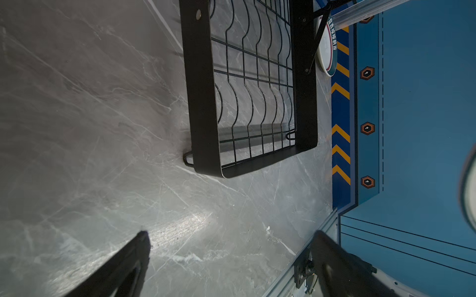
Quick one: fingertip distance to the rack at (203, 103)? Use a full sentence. The rack at (203, 103) lies roughly 0.121 m from the fingertips.
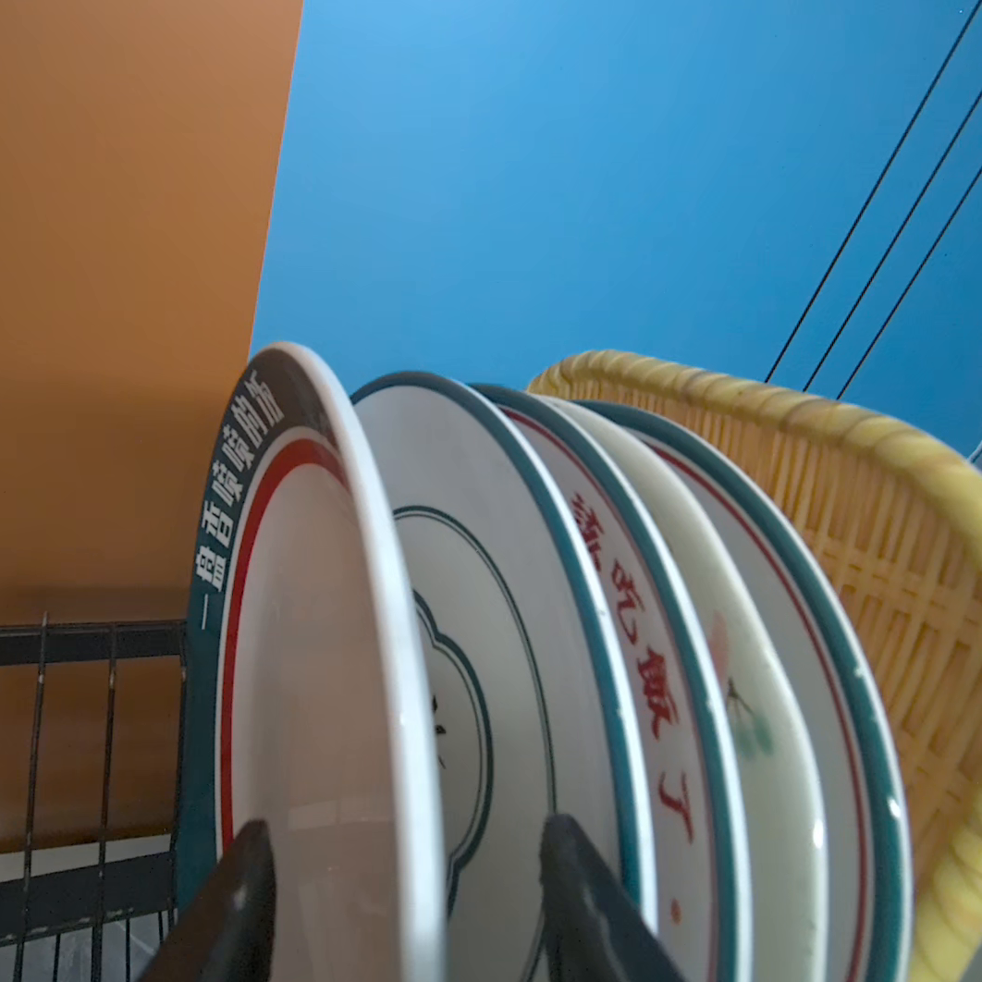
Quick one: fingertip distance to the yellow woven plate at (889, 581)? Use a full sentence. The yellow woven plate at (889, 581) lies roughly 0.127 m from the fingertips.
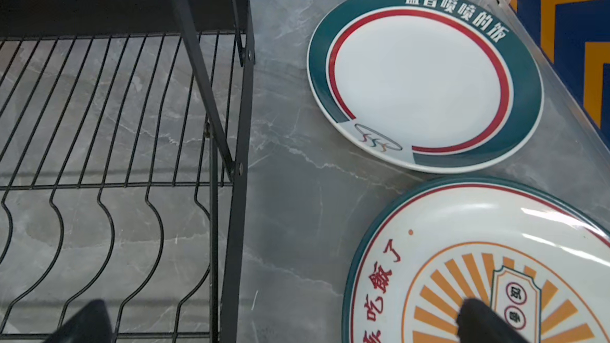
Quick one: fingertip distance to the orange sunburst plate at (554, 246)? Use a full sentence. The orange sunburst plate at (554, 246) lies roughly 0.237 m from the fingertips.
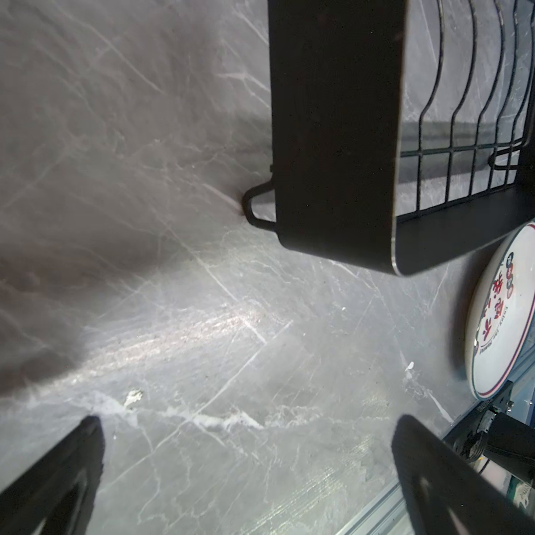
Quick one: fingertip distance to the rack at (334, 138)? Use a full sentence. The rack at (334, 138) lies roughly 0.088 m from the fingertips.
